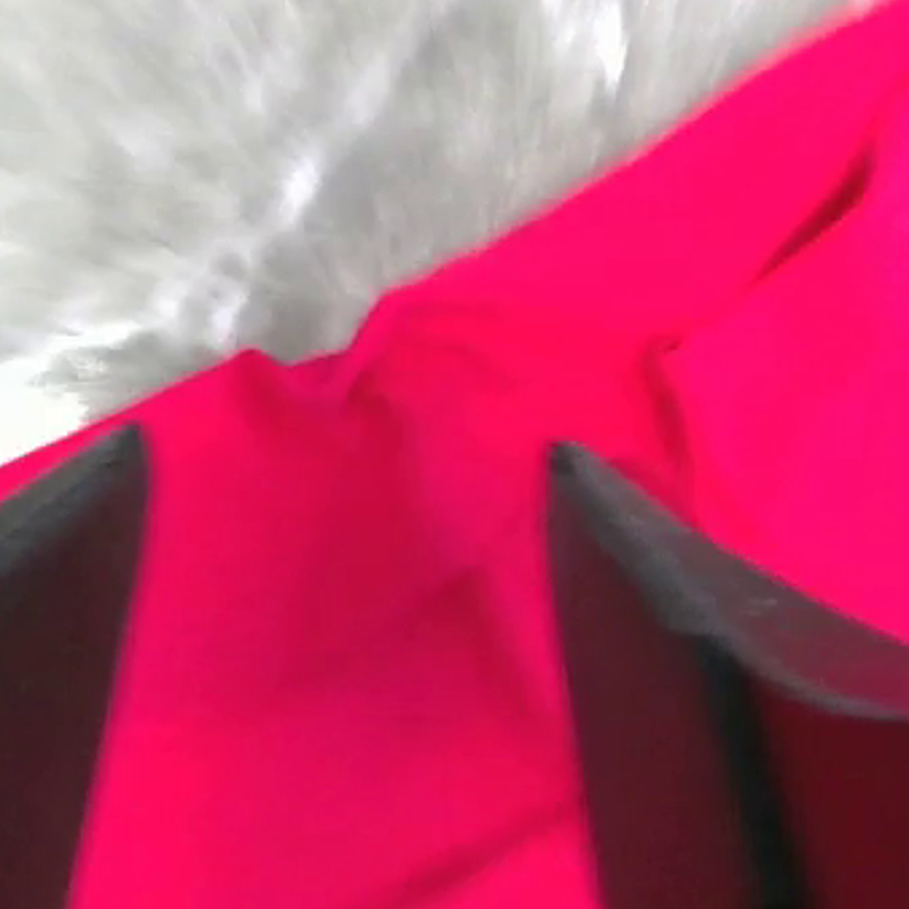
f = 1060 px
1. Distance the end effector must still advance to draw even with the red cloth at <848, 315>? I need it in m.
0.12 m in the pointing direction.
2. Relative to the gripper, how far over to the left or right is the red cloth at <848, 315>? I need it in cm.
14 cm to the right or so.
